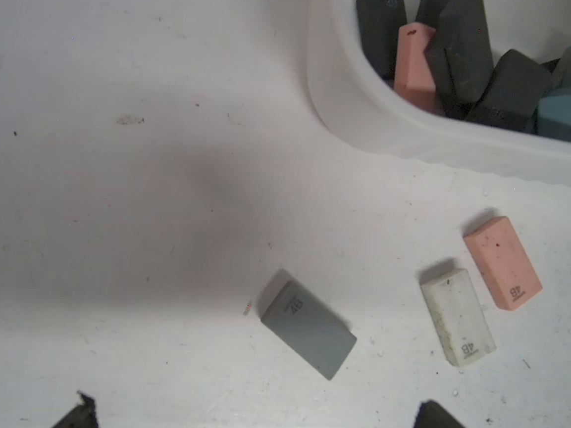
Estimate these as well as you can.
Between the pink eraser at (506,269) and the white eraser at (457,316), which object is the farther one from the gripper's fingertips? The pink eraser
Is the black eraser at (381,7) sitting left or right of the pink eraser at (506,269) in the photo? Left
In this photo, which way must the black eraser at (381,7) travel vertically to reach the pink eraser at (506,269): up or down? Down
